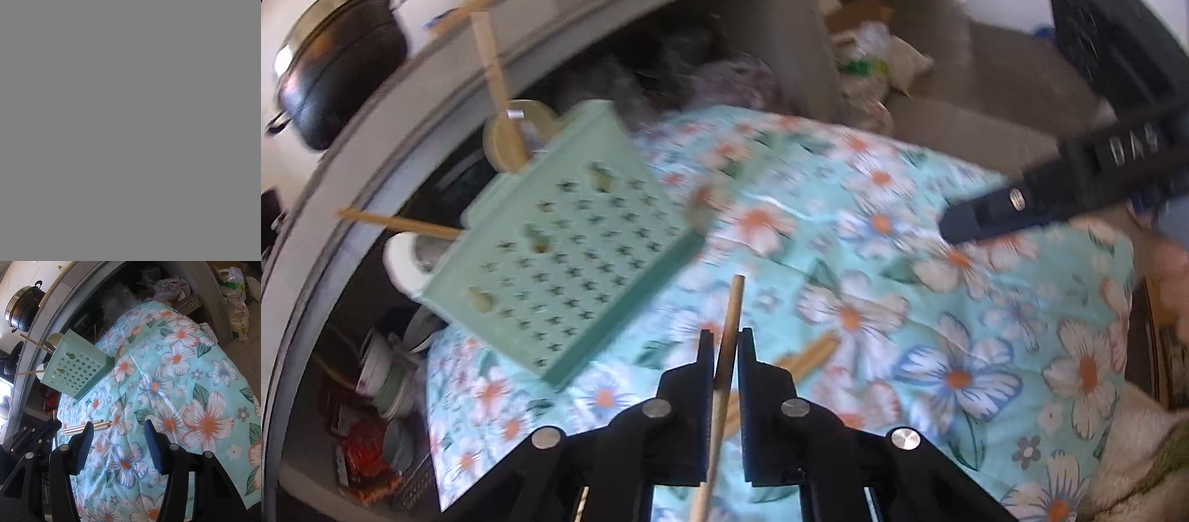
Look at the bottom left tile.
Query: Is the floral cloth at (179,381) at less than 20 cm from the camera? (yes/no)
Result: Yes
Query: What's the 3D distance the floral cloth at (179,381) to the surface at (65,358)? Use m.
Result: It comes to 0.243 m.
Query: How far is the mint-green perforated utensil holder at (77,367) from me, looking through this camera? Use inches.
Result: It's 10.9 in away.
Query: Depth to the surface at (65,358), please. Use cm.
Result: That's 25.1 cm.
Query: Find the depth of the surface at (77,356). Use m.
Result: Its depth is about 0.253 m.
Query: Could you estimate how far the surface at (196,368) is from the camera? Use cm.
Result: 15.5 cm from the camera.
